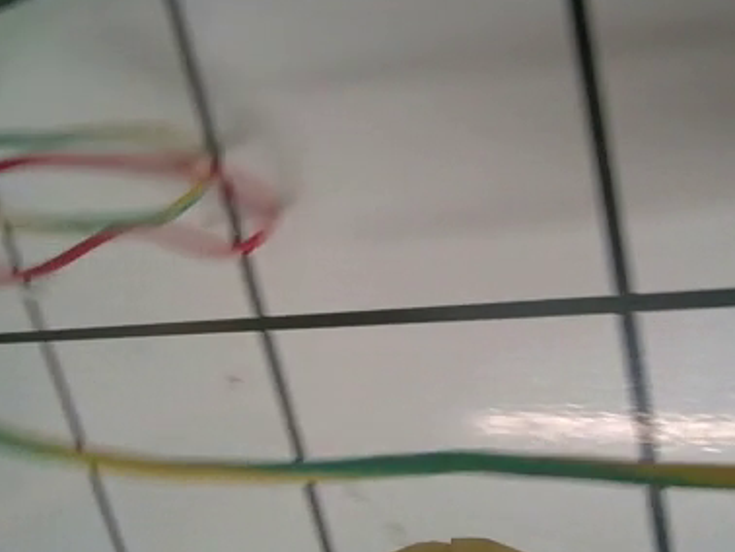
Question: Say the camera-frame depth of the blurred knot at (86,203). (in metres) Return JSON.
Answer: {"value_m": 0.235}

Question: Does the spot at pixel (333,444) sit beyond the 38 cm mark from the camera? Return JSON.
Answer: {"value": false}

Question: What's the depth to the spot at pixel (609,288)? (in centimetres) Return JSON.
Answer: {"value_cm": 15.5}

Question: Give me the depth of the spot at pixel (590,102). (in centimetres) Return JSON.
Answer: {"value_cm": 14.6}

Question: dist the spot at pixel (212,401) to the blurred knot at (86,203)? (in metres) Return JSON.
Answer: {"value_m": 0.069}

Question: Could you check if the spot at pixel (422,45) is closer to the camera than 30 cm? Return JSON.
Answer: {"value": true}

